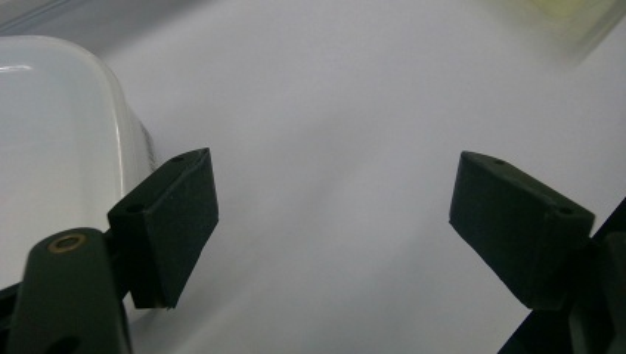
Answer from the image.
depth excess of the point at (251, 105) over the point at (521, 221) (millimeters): 111
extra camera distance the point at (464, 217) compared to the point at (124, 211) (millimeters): 31
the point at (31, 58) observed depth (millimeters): 114
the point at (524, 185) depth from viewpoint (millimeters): 79
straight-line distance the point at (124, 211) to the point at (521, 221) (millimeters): 92
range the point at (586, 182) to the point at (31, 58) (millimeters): 297
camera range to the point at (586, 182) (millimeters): 206
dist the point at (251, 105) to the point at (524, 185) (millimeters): 148
